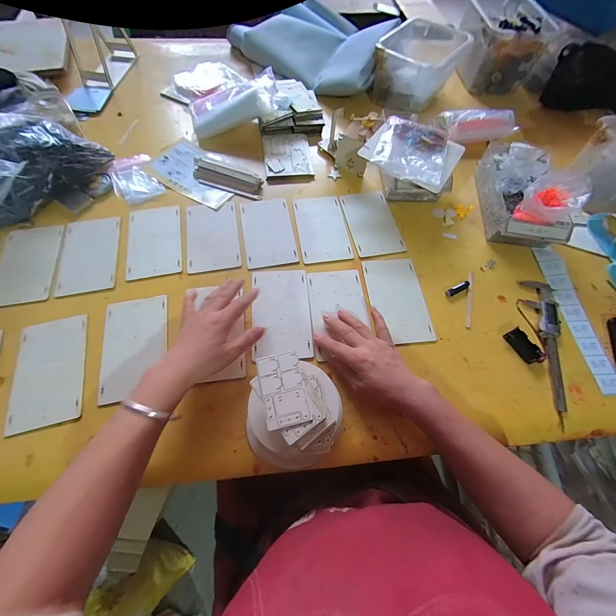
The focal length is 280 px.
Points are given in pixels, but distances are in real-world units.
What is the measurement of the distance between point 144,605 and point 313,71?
1.613 m

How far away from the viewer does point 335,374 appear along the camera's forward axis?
0.433m

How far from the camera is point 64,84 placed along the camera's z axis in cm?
76.3

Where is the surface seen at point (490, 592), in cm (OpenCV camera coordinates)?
(13.3, 20.7, 20.0)

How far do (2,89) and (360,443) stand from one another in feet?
3.645

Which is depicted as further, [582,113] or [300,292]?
[582,113]

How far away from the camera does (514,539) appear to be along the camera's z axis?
30.5 cm

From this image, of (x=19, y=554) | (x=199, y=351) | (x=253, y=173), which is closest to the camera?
(x=19, y=554)

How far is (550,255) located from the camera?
550 mm

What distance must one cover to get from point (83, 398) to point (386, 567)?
445 mm

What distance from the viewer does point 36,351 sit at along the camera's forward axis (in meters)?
0.440

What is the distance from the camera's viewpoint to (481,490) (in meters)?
0.324

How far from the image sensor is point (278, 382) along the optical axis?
1.153 feet

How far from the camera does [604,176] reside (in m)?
0.607

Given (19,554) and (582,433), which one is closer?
(19,554)

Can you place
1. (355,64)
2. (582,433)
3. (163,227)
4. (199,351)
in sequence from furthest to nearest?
1. (355,64)
2. (163,227)
3. (582,433)
4. (199,351)

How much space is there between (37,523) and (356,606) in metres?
0.267

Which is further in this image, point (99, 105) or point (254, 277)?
point (99, 105)

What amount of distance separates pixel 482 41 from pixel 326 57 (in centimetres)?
43.0

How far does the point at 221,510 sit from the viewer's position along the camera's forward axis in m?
0.502

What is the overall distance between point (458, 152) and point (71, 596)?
2.798 feet

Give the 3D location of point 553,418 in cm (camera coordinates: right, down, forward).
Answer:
(37.9, 17.1, 42.5)

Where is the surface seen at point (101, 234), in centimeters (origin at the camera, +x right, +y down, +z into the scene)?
(-40.4, -14.3, 53.8)
